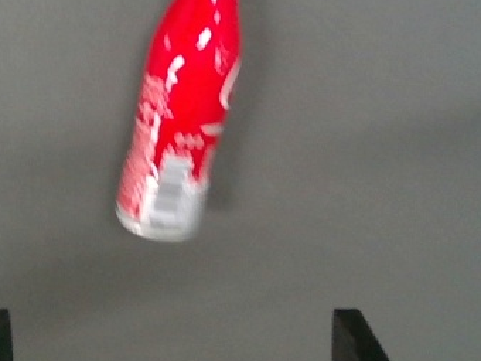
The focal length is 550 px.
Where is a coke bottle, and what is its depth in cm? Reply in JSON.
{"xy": [195, 47], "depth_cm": 29.2}
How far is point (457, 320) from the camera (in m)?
0.390
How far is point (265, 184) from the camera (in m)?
0.362
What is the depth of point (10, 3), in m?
0.331
